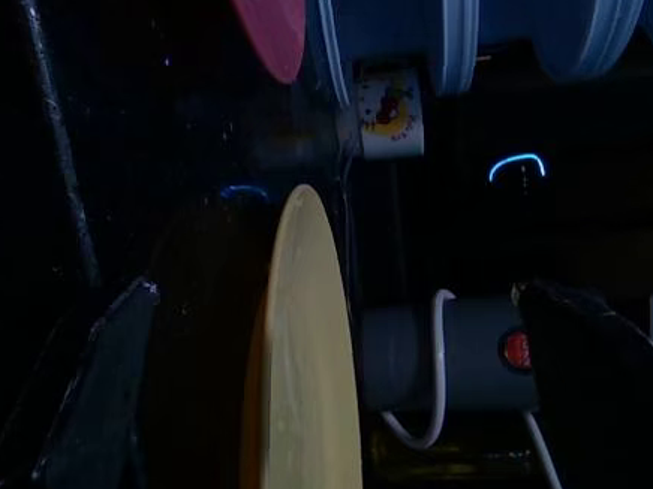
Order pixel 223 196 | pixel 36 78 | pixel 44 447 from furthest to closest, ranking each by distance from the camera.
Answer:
pixel 223 196 > pixel 36 78 > pixel 44 447

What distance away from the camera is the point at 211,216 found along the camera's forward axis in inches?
6.79

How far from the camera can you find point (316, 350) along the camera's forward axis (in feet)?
0.93

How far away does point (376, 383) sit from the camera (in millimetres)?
619

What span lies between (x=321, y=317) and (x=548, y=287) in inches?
7.46

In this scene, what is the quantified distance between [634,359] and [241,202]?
0.14 metres

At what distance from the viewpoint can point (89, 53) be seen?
114 millimetres

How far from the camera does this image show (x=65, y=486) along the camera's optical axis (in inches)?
2.62

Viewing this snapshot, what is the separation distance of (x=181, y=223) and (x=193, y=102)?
3.8cm

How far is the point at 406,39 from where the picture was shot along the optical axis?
0.47 metres

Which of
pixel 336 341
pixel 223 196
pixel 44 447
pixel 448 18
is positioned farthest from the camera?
pixel 448 18

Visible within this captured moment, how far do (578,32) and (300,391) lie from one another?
0.34 meters

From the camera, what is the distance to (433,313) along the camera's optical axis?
24.68 inches

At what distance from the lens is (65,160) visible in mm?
106

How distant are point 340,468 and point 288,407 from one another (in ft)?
0.34

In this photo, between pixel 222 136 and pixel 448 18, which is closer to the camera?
pixel 222 136

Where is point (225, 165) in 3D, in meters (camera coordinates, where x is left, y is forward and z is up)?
(0.032, 0.191, 0.025)

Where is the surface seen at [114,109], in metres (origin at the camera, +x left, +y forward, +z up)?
(0.043, 0.122, 0.028)

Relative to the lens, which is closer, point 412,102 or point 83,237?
point 83,237

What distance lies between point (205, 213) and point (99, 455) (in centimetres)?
10.0

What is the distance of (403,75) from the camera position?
586mm

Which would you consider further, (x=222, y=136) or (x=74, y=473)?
(x=222, y=136)

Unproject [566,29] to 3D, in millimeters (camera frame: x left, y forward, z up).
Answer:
(-177, 451, 160)
